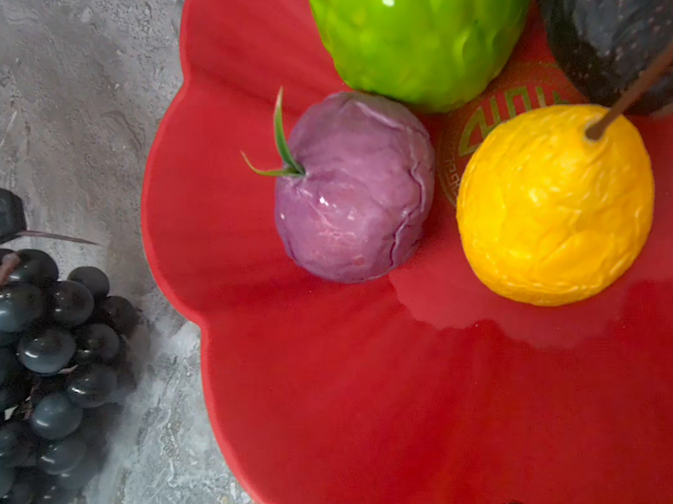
Which arrow key, right or left, moves a cursor on this image from the yellow fruit located at <557, 194> toward the purple fruit located at <357, 176>?
Answer:
left
When the yellow fruit located at <557, 194> is pulled away from the purple fruit located at <357, 176>, which side of the yellow fruit located at <557, 194> goes first, right or left?
Answer:
right
